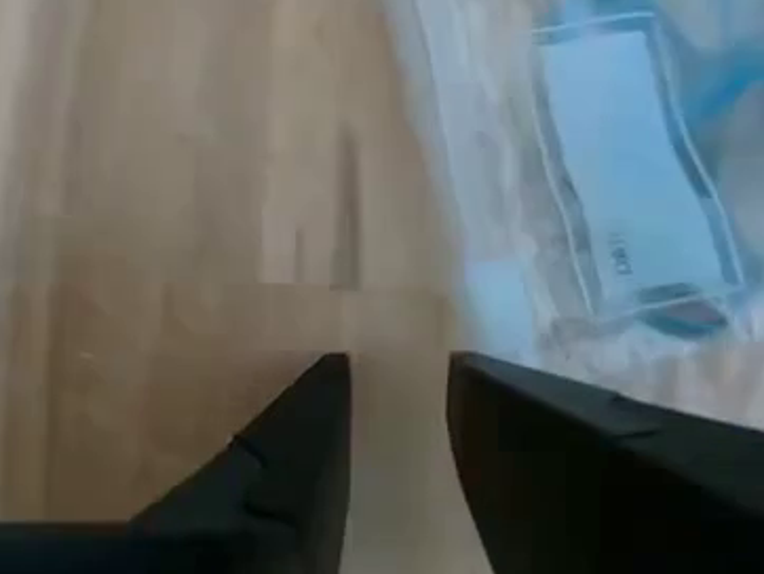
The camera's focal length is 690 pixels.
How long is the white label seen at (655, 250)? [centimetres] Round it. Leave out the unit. 5
